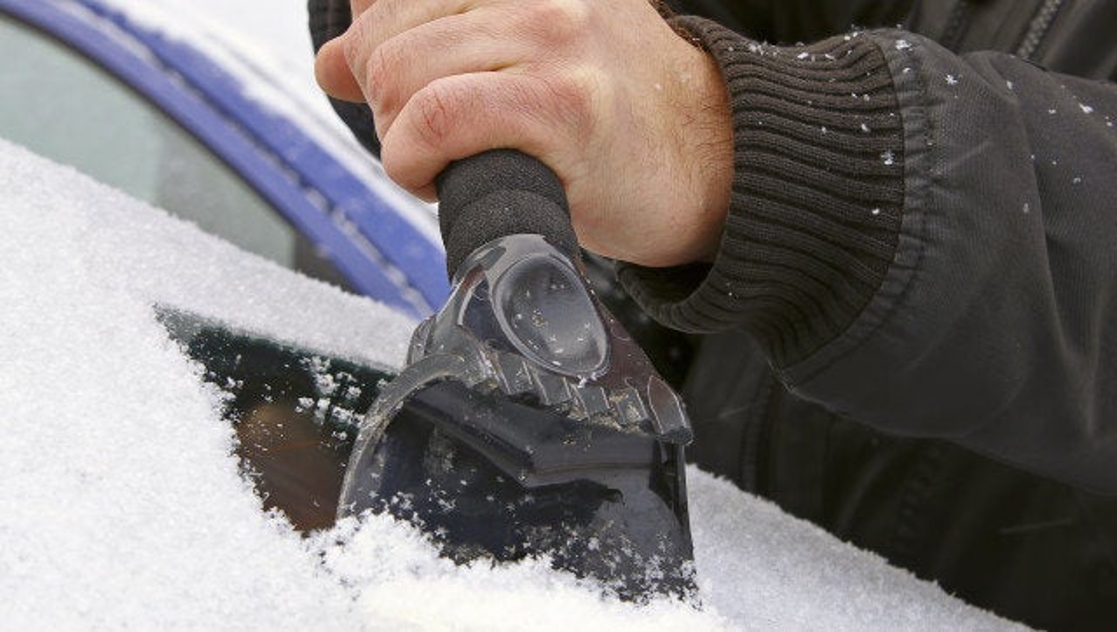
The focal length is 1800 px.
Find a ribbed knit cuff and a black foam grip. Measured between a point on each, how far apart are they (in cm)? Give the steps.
Ribbed knit cuff: at (793, 196), depth ≈ 58.0 cm
Black foam grip: at (501, 203), depth ≈ 50.7 cm
Difference across the image ≈ 9.2 cm
Depth difference = 58.0 - 50.7 = 7.3 cm
Distance = √(difference across the image² + depth difference²) = √(9.2² + 7.3²) = 11.7 cm
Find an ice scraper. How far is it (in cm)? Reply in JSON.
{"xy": [527, 402], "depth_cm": 48.7}
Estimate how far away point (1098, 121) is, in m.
0.609
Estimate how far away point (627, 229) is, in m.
0.590
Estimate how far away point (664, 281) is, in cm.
63.6
